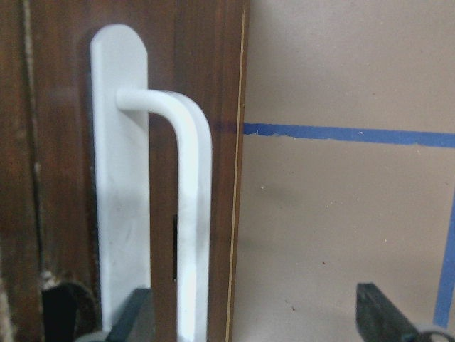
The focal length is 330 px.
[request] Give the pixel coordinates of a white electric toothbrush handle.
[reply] Not in the image.
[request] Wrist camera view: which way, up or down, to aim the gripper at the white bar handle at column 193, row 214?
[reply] Up.
